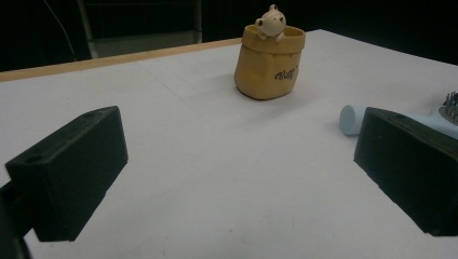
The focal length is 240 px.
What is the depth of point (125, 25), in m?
1.517
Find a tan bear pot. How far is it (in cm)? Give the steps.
Position in the image: (269, 58)
Edges: (261, 99), (274, 37)
Size in the image = √((274 − 261)² + (99 − 37)²) = 63 px
Physical size ≈ 7.2 cm
Depth = focal length × physical size / size in the image = 240 × 7.2 / 63 = 27.4 cm
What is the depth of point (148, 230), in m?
0.147
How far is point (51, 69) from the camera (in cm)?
36.8
